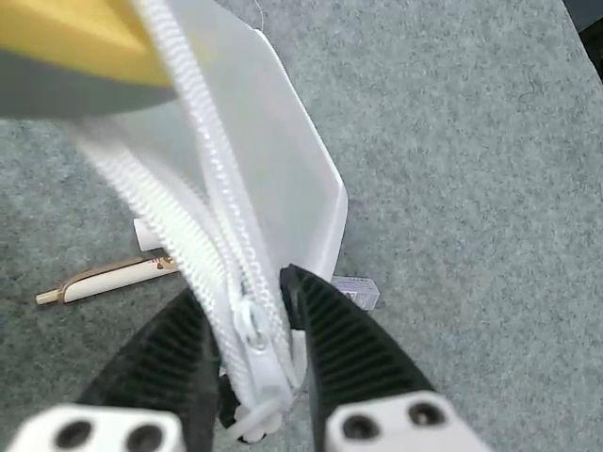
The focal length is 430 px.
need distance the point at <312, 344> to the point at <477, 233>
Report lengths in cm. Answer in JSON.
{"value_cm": 26.1}
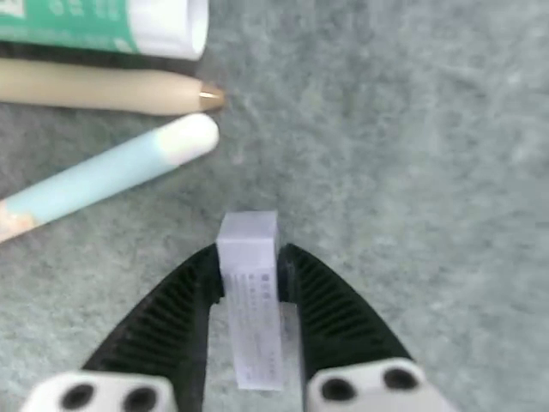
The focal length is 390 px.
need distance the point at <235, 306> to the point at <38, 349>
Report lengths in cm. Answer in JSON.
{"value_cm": 9.9}
